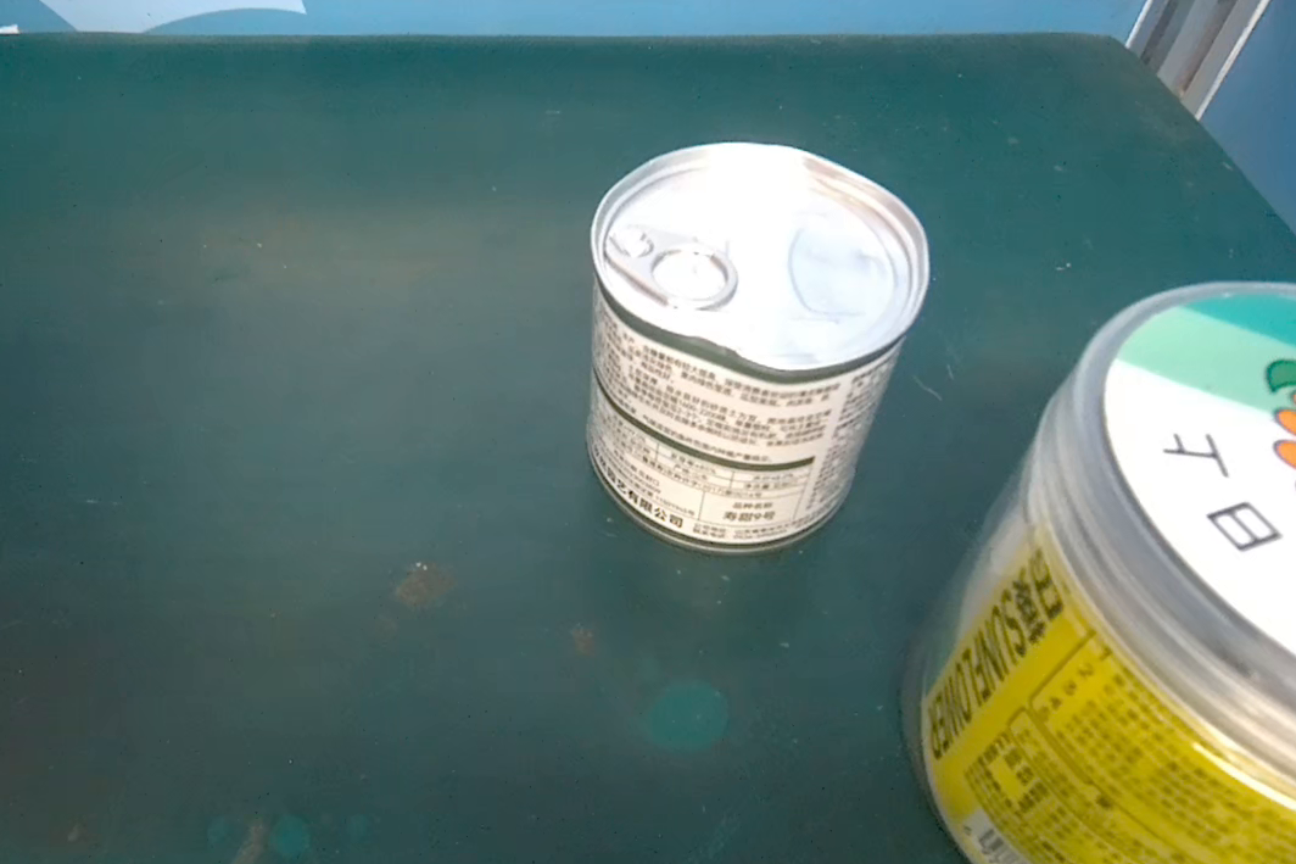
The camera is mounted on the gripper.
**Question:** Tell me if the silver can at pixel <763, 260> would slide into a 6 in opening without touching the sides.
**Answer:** Yes.

